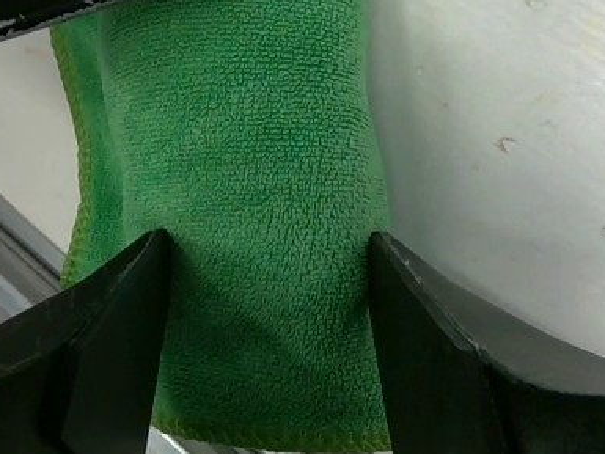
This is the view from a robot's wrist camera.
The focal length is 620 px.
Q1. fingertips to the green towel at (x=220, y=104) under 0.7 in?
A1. No

